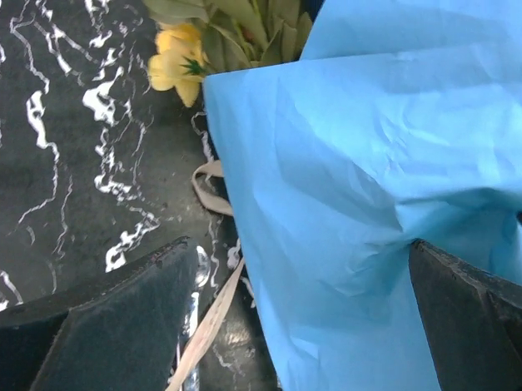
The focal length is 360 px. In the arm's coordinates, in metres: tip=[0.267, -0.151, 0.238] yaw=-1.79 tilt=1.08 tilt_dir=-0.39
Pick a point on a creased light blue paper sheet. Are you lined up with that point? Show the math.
Creased light blue paper sheet: at (469, 110)
Going straight down, the gripper lands at: (237, 257)
Error right in the image ~ 0.038 m
Error up in the image ~ 0.040 m
Image right, in the arm's axes = (cos(yaw), sin(yaw)) = (cos(-1.79), sin(-1.79)) = (-0.217, -0.976)
Image up, in the arm's axes = (-sin(yaw), cos(yaw)) = (0.976, -0.217)
Move = error right * image right + error up * image up = 0.038 * (-0.217, -0.976) + 0.040 * (0.976, -0.217) = (0.031, -0.046) m
New position = tip + move = (0.267, -0.151) + (0.031, -0.046) = (0.298, -0.197) m
Distance to move = sqrt(0.031**2 + (-0.046)**2) = 0.055 m
Lined up (within 0.02 m)? 0.055 >= 0.02, so no
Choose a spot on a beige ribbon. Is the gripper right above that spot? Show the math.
Beige ribbon: at (200, 343)
Going straight down, the gripper lands at: (237, 257)
Error right in the image ~ -0.033 m
Error up in the image ~ -0.079 m
Image right, in the arm's axes = (cos(yaw), sin(yaw)) = (cos(-1.79), sin(-1.79)) = (-0.217, -0.976)
Image up, in the arm's axes = (-sin(yaw), cos(yaw)) = (0.976, -0.217)
Move = error right * image right + error up * image up = -0.033 * (-0.217, -0.976) + (-0.079) * (0.976, -0.217) = (-0.070, 0.049) m
New position = tip + move = (0.267, -0.151) + (-0.070, 0.049) = (0.197, -0.102) m
Distance to move = sqrt((-0.070)**2 + 0.049**2) = 0.085 m
Lined up (within 0.02 m)? 0.085 >= 0.02, so no
